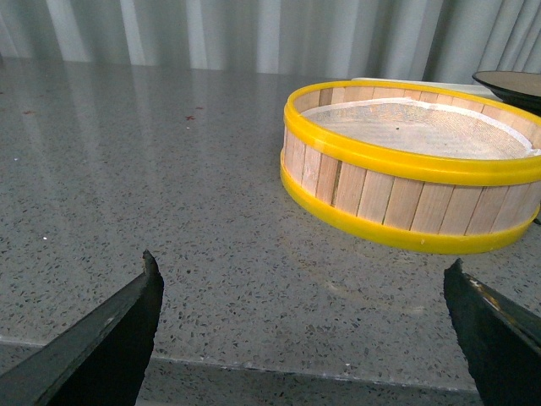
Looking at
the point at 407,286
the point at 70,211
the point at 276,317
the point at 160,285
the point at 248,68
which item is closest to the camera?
the point at 160,285

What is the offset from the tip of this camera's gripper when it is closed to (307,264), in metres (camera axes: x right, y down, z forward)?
(0.015, 0.014, 0.112)

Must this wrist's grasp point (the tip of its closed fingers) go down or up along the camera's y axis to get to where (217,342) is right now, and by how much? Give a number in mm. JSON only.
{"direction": "down", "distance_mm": 44}

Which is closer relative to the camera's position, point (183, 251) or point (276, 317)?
point (276, 317)

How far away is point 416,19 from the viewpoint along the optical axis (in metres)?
0.663

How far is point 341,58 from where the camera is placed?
2.373ft

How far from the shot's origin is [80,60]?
2.538 feet

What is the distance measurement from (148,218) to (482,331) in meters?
0.220

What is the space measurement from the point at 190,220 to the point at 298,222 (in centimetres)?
8.0

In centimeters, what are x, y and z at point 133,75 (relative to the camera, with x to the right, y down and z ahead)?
(-28.9, -27.9, 70.8)

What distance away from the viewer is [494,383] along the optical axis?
80 millimetres

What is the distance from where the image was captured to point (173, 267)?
0.205 m

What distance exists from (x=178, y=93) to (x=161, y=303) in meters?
0.550

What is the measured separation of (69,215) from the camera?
248 millimetres

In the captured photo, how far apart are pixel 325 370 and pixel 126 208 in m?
0.188

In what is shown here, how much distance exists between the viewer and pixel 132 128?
414 millimetres

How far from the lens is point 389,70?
0.733 m

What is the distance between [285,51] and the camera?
0.730 meters

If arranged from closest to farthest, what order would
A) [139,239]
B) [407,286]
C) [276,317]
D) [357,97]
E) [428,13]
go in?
[276,317], [407,286], [139,239], [357,97], [428,13]

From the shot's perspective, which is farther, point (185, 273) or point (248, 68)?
point (248, 68)

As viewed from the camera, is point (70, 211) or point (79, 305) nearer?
point (79, 305)

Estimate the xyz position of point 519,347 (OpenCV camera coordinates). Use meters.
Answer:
(0.054, 0.030, 0.073)

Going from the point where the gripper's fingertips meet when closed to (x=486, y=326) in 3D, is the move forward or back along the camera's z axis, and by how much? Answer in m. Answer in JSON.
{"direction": "back", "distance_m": 0.020}

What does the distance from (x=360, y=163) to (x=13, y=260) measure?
22.4cm

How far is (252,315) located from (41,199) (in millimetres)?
205

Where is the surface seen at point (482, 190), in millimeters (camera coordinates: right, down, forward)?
(130, -11, 205)

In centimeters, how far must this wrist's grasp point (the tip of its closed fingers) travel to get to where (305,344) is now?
7.7
